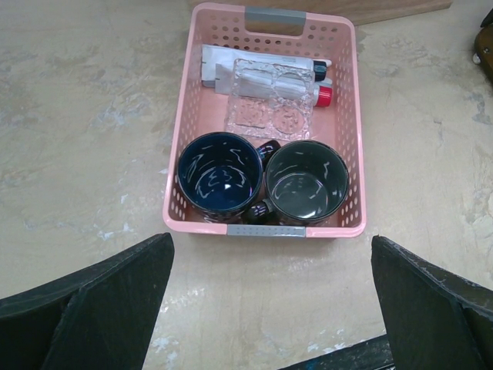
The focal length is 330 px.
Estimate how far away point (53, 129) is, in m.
0.433
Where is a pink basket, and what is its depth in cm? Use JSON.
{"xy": [325, 42], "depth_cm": 46.7}
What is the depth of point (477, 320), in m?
0.065
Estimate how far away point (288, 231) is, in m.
0.337
